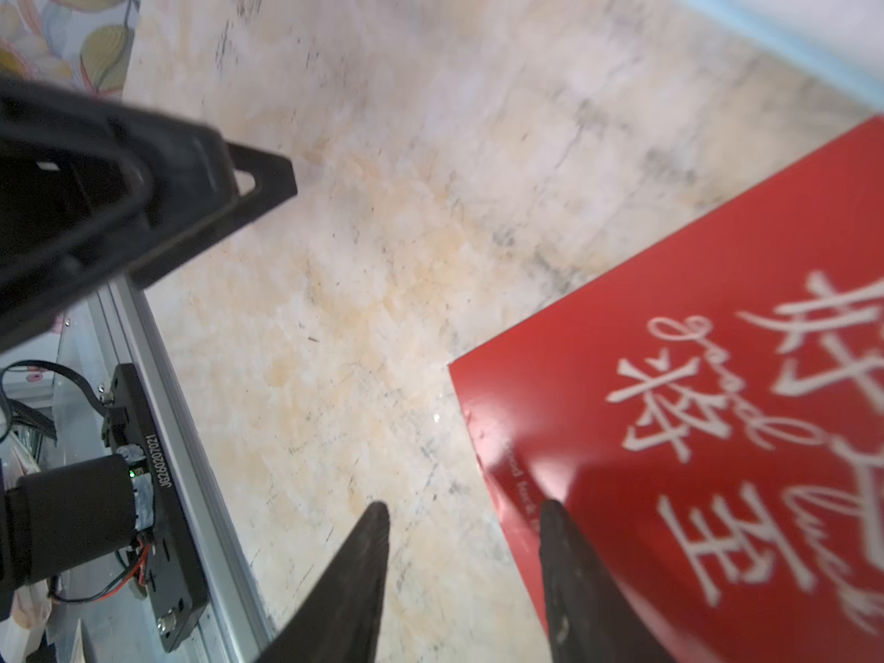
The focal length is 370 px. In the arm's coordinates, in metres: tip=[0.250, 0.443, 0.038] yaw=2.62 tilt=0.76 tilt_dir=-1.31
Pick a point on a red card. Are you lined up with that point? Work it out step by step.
Red card: pixel (750, 404)
Spot straight below the gripper: (505, 498)
Gap right in the image ≈ 0.061 m
Gap up in the image ≈ 0.033 m
Image right, in the arm's axes = (cos(yaw), sin(yaw)) = (cos(2.62), sin(2.62)) = (-0.867, 0.498)
Image up, in the arm's axes = (-sin(yaw), cos(yaw)) = (-0.498, -0.867)
Move = gap right · image right + gap up · image up = 0.061 · (-0.867, 0.498) + 0.033 · (-0.498, -0.867) = (-0.069, 0.002) m
Target = tip + move = (0.250, 0.443) + (-0.069, 0.002) = (0.181, 0.445) m
Distance to move = √((-0.069)² + 0.002²) = 0.069 m
Lined up (within 0.02 m)? 0.069 ≥ 0.02, so no
